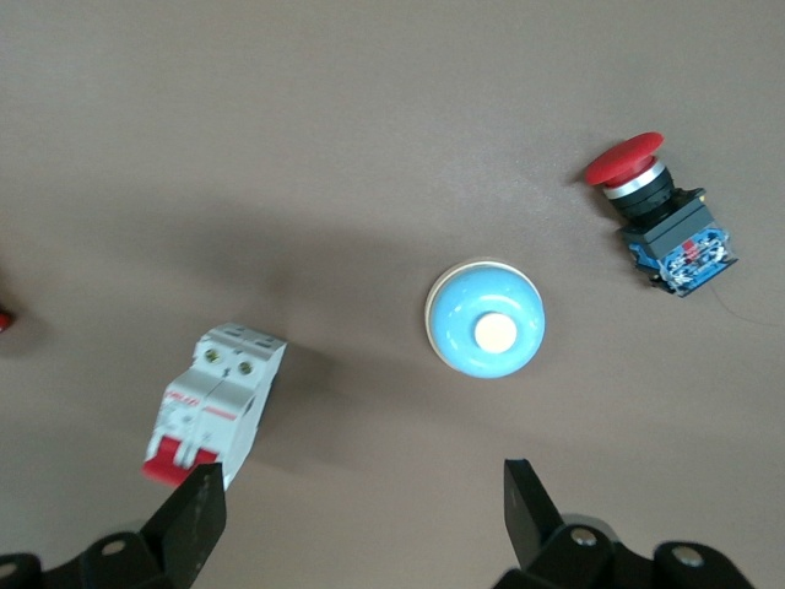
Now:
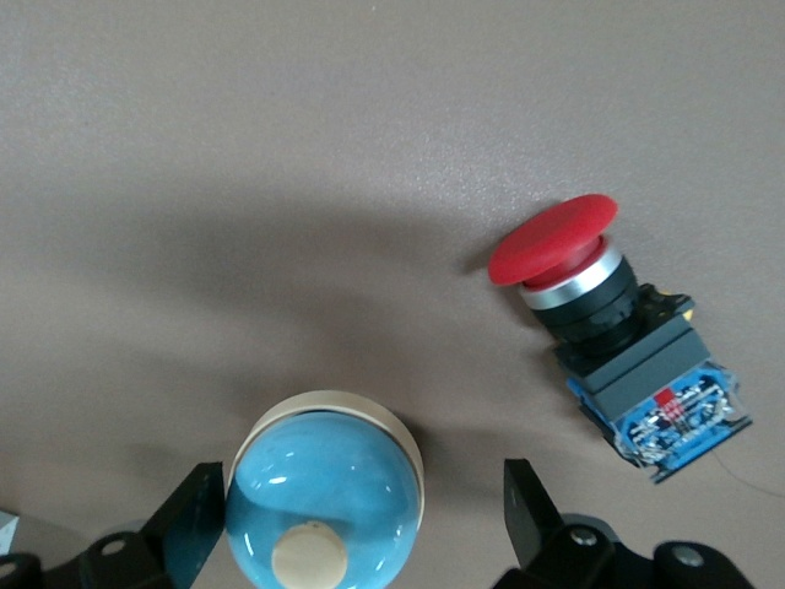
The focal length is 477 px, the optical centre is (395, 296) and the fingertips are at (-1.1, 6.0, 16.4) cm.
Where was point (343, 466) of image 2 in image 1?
[504, 288]
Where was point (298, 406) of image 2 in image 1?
[467, 265]
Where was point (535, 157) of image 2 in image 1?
[610, 114]
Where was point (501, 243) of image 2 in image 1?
[591, 163]
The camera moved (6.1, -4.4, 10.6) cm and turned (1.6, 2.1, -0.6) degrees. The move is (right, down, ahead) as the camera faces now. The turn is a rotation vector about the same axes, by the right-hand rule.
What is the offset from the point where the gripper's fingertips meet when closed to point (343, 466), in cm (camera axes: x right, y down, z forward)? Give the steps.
Match in image 1: (504, 288)
Lens distortion: small
Without the rotation = (504, 288) rotated by (-1.6, -2.1, 0.6) degrees = (486, 302)
Shift in y = 302 - 466 = -164 px
Pixels from centre = 302 - 296 = 6 px
Depth = (focal length * move down - pixels from centre * move ahead) / shift = (477 * (-4.4) - 6 * 10.6) / (-164) = (-2098.8 - 63.6) / (-164) = -2162.4 / (-164) = 13.2 cm
Right of the camera = (x - centre x) * depth / focal length = (343 - 395) * 13.2 / 477 = -1.4 cm
Down from the camera = (y - centre y) * depth / focal length = (466 - 296) * 13.2 / 477 = 4.7 cm
Offset = (right, down, depth) - fingertips = (-1.4, 4.7, 13.2) - (-1.1, 6.0, 16.4) = (-0.3, -1.3, -3.2) cm
Between the fingers? maybe
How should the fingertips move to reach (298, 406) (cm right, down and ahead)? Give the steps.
Match in image 1: (467, 265)
Lens distortion: small
Without the rotation = (467, 265) rotated by (-1.6, -2.1, 0.6) degrees = (449, 279)
Shift in x = 449 - 298 = 151 px
Pixels from centre = 449 - 395 = 54 px
Depth = (focal length * move right - pixels from centre * move ahead) / shift = (477 * 6.1 - 54 * 10.6) / 151 = (2909.7 - 572.4) / 151 = 2337.3 / 151 = 15.5 cm
Right of the camera = (x - centre x) * depth / focal length = (298 - 395) * 15.5 / 477 = -3.2 cm
Down from the camera = (y - centre y) * depth / focal length = (406 - 296) * 15.5 / 477 = 3.6 cm
Offset = (right, down, depth) - fingertips = (-3.2, 3.6, 15.5) - (-1.1, 6.0, 16.4) = (-2.1, -2.4, -0.9) cm
Between the fingers? no
